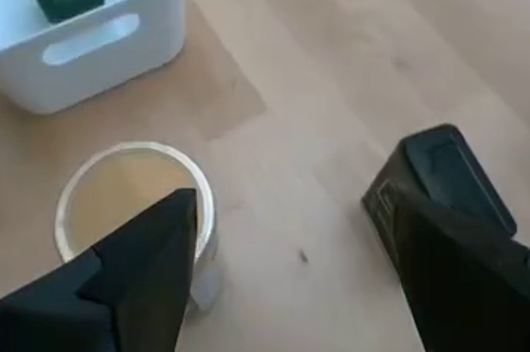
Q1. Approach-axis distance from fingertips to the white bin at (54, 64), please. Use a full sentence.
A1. For the fingertips to be even with the white bin at (54, 64), the arm must advance 17.0 centimetres.

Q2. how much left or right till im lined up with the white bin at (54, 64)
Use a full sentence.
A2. Lining my fingers up with the white bin at (54, 64) takes a sideways move of 12.0 centimetres to the left.

